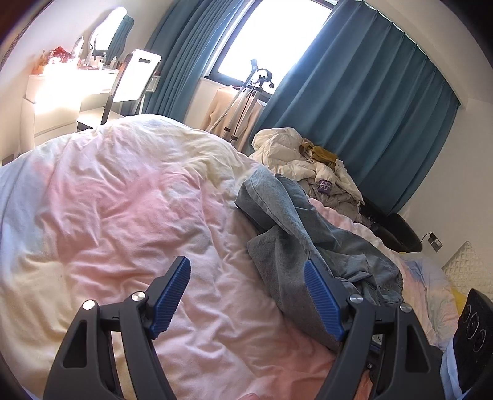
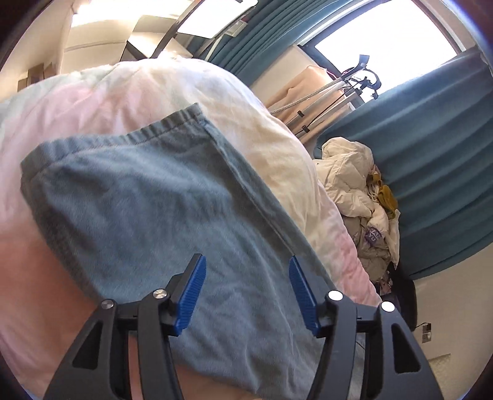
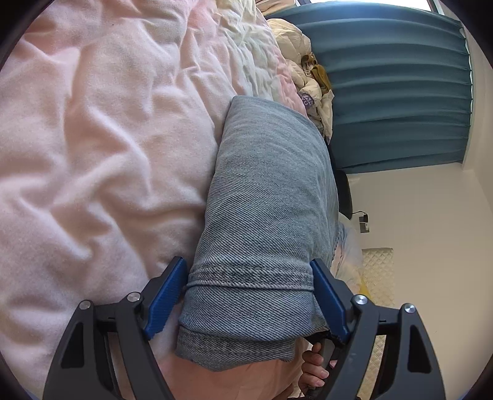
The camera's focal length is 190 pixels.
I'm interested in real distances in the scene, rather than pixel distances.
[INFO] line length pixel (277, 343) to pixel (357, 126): 182 cm
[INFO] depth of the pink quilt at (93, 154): 6 cm
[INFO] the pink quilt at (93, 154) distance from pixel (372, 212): 189 cm
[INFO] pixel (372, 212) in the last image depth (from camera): 148 cm
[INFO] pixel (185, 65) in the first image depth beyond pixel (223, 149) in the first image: 65 cm
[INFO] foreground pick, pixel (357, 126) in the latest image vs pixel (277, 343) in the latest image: pixel (277, 343) in the latest image
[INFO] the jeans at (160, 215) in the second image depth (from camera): 15 cm
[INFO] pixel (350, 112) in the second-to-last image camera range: 97 cm
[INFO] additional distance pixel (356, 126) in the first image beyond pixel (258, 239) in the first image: 95 cm
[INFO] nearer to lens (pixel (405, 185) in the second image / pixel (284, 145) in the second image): pixel (284, 145) in the second image
